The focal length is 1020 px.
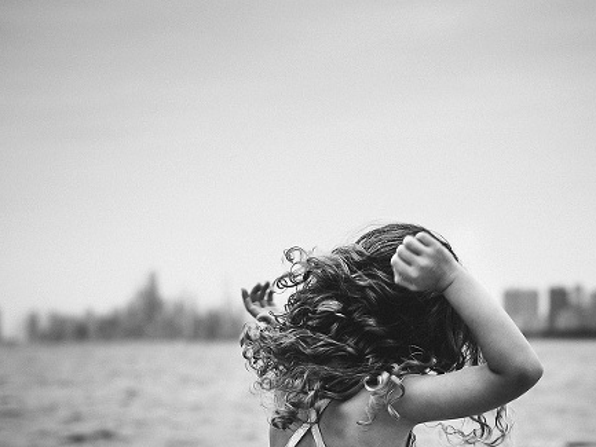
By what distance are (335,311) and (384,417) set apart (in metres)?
0.20

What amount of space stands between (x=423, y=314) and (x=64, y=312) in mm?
32232

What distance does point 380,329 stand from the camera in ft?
5.56

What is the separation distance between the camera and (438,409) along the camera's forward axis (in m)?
1.53

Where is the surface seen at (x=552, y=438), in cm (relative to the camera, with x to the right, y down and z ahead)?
(390, 329, 1526)

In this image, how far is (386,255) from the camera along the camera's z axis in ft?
5.59

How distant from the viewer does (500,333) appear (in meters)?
1.47

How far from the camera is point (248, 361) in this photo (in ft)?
6.50

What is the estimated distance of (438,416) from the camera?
1547 mm

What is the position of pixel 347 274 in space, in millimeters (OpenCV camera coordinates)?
(83, 85, 1692)

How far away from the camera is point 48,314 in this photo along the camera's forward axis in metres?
33.2

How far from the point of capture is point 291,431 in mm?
1712

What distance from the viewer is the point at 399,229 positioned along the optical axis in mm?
1732

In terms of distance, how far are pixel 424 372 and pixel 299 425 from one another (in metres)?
0.23

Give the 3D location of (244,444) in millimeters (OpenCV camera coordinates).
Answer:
(-894, 3687, 16828)
